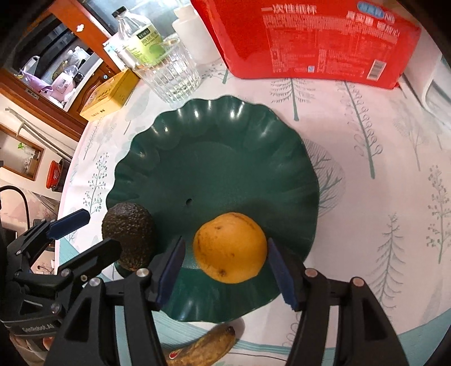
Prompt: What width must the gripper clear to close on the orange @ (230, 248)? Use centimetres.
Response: The orange @ (230, 248): about 5.4 cm.

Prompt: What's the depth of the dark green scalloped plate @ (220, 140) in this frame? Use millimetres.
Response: Around 183 mm.

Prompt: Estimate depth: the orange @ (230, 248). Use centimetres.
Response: 10.5 cm or so.

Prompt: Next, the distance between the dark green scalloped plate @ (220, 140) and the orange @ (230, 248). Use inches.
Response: They're about 4.8 in apart.

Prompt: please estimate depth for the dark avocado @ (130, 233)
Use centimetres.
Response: 13.4 cm or so.

